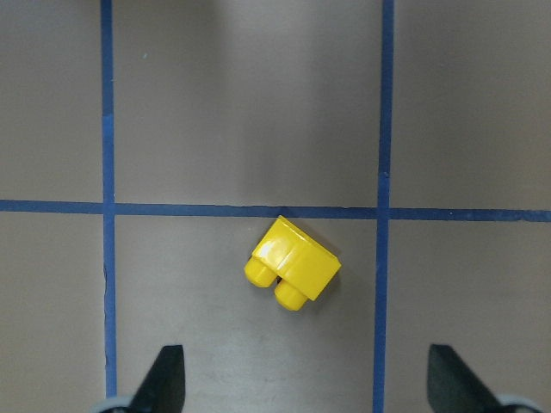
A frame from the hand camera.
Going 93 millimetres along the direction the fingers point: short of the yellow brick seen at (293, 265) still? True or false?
True
